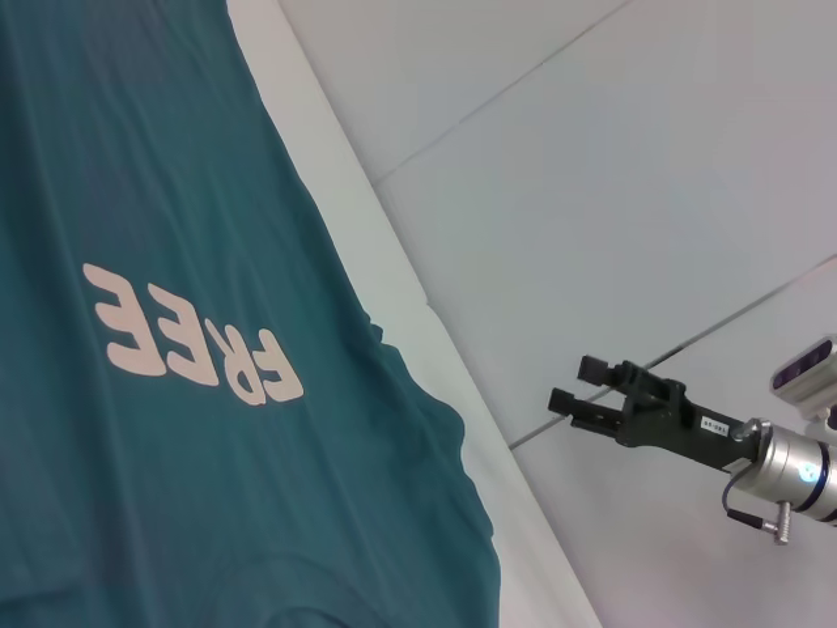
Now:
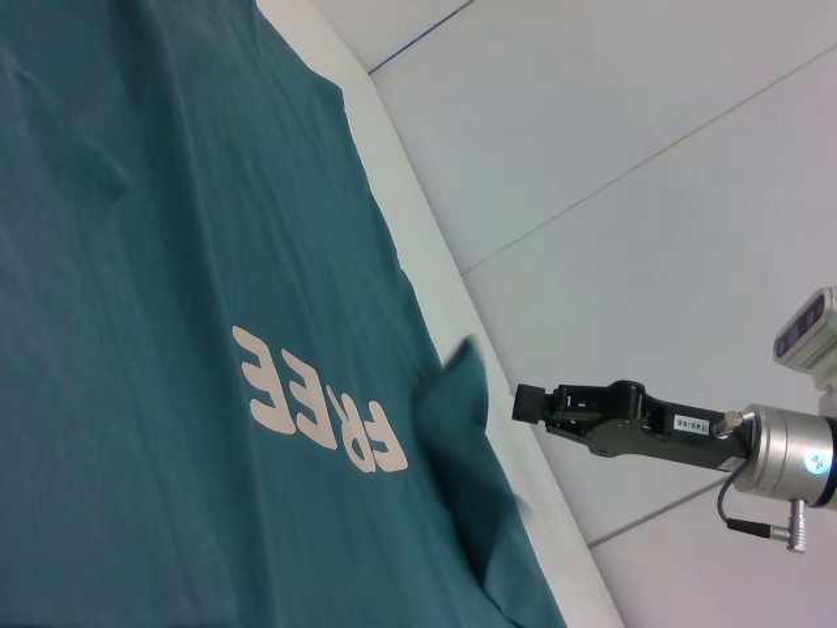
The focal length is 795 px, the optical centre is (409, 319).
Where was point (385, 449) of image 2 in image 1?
[277, 378]
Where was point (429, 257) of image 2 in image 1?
[336, 169]
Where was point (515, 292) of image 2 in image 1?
[429, 200]
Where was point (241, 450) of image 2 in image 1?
[91, 401]
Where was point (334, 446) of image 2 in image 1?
[214, 382]
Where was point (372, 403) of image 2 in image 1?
[262, 332]
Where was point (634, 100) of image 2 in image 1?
out of view
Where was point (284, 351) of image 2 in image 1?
[151, 286]
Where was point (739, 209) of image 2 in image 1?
[647, 102]
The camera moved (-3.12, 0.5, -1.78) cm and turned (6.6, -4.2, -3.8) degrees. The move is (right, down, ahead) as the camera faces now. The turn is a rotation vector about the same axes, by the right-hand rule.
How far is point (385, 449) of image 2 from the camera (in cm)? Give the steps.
In image 1: (277, 378)
Lens distortion: small
Corrected for the turn = (277, 378) rotated by (-6.6, 4.2, 3.8) degrees = (328, 463)
Disparity in x = 328 − 385 = -57 px
Pixels from centre = 328 − 409 = -81 px
Depth = (focal length × move right − pixels from centre × move ahead) ÷ disparity = (795 × (-3.12) − (-81) × (-1.78)) ÷ (-57) = (-2480.4 − 144.18) ÷ (-57) = -2624.58 ÷ (-57) = 46.0 cm
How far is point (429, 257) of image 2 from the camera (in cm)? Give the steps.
In image 1: (336, 169)
Lens distortion: small
Corrected for the turn = (336, 169) rotated by (-6.6, 4.2, 3.8) degrees = (402, 260)
Disparity in x = 402 − 429 = -27 px
Pixels from centre = 402 − 409 = -7 px
Depth = (focal length × move right − pixels from centre × move ahead) ÷ disparity = (795 × (-3.12) − (-7) × (-1.78)) ÷ (-27) = (-2480.4 − 12.46) ÷ (-27) = -2492.86 ÷ (-27) = 92.3 cm
